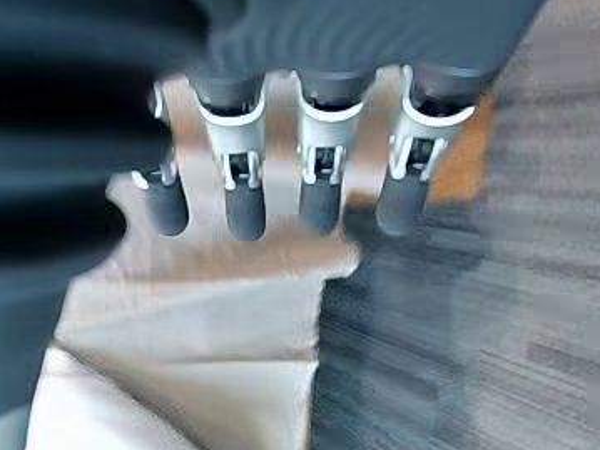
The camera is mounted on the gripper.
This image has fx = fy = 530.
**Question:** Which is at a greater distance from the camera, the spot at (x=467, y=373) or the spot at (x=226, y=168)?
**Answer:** the spot at (x=467, y=373)

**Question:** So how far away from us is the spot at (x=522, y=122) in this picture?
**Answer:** 31.7 in

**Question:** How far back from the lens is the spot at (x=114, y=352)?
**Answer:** 19.9 in

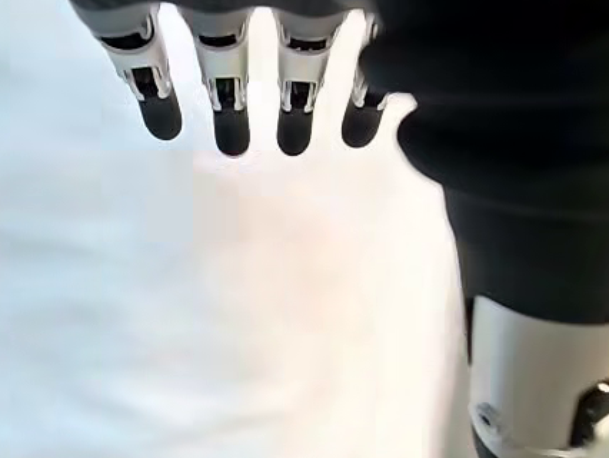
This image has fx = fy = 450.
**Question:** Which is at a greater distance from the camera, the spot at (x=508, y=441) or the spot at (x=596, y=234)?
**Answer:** the spot at (x=508, y=441)

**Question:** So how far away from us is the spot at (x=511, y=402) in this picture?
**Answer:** 3.8 in

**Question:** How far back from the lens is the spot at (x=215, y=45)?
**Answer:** 4.9 in

